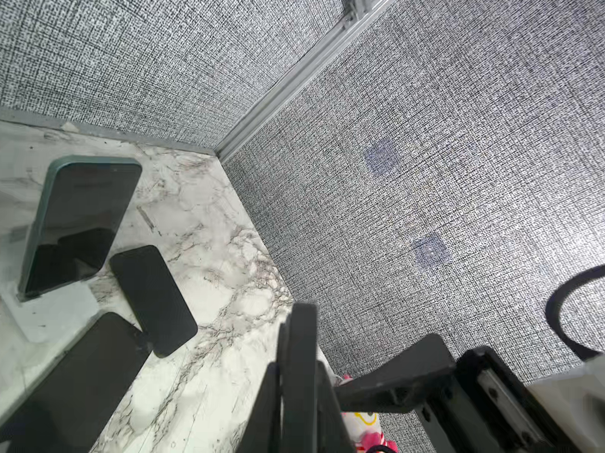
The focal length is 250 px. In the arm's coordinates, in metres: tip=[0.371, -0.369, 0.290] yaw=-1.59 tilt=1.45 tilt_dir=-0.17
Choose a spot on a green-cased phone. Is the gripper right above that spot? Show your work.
Green-cased phone: at (81, 219)
Where the gripper would land: below the image
Gap right in the image ~ -0.092 m
Gap up in the image ~ 0.140 m
Image right, in the arm's axes = (cos(yaw), sin(yaw)) = (cos(-1.59), sin(-1.59)) = (-0.019, -1.000)
Image up, in the arm's axes = (-sin(yaw), cos(yaw)) = (1.000, -0.019)
Move = gap right * image right + gap up * image up = -0.092 * (-0.019, -1.000) + 0.140 * (1.000, -0.019) = (0.142, 0.089) m
Target = tip + move = (0.371, -0.369) + (0.142, 0.089) = (0.513, -0.280) m
Distance to move = sqrt(0.142**2 + 0.089**2) = 0.168 m
Lined up (within 0.02 m)? 0.168 >= 0.02, so no
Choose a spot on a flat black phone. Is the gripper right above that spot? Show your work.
Flat black phone: at (152, 298)
Where the gripper would land: below the image
Gap right in the image ~ 0.024 m
Gap up in the image ~ 0.188 m
Image right, in the arm's axes = (cos(yaw), sin(yaw)) = (cos(-1.59), sin(-1.59)) = (-0.019, -1.000)
Image up, in the arm's axes = (-sin(yaw), cos(yaw)) = (1.000, -0.019)
Move = gap right * image right + gap up * image up = 0.024 * (-0.019, -1.000) + 0.188 * (1.000, -0.019) = (0.188, -0.028) m
Target = tip + move = (0.371, -0.369) + (0.188, -0.028) = (0.559, -0.397) m
Distance to move = sqrt(0.188**2 + (-0.028)**2) = 0.190 m
Lined up (within 0.02 m)? 0.190 >= 0.02, so no
